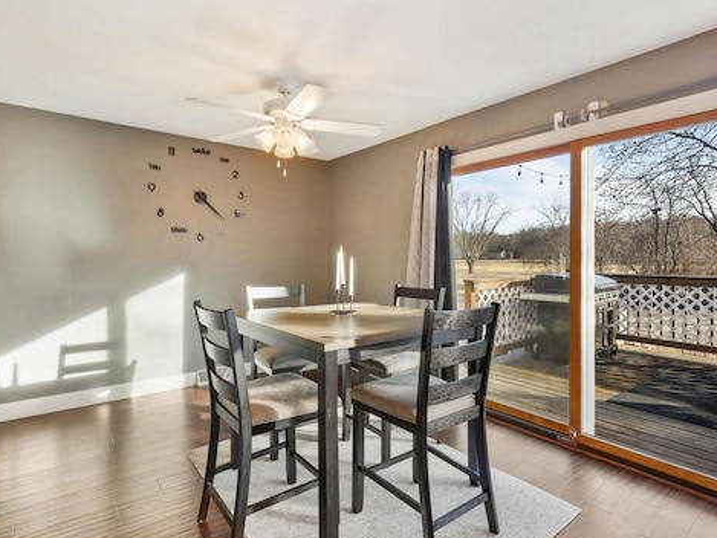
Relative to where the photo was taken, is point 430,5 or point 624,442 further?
point 624,442

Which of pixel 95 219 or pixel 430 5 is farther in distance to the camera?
pixel 95 219

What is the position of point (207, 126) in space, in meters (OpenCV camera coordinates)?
(-1.35, -1.27, 3.73)

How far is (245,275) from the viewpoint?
4484 mm

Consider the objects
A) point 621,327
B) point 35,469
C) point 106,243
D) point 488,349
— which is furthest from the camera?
point 106,243

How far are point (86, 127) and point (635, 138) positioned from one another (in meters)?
4.15

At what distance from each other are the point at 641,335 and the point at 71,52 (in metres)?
4.18

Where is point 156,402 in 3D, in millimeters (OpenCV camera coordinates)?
(-1764, 1165, 3670)

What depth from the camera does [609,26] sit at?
7.30ft

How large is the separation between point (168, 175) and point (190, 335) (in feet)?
5.12

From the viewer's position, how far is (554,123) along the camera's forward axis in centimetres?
292

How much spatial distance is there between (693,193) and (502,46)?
4.81 ft

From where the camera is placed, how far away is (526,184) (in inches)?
130

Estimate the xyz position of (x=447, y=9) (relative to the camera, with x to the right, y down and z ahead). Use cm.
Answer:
(43, -126, 206)

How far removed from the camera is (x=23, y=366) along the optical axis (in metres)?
3.35

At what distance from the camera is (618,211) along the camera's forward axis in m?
2.85

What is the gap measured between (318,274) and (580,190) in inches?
118

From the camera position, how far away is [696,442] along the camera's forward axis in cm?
268

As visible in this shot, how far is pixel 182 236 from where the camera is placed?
4.07m

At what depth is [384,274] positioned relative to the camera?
4390mm

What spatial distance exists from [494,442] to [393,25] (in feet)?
8.85

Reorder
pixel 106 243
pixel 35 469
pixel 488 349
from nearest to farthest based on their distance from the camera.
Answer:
pixel 488 349 < pixel 35 469 < pixel 106 243
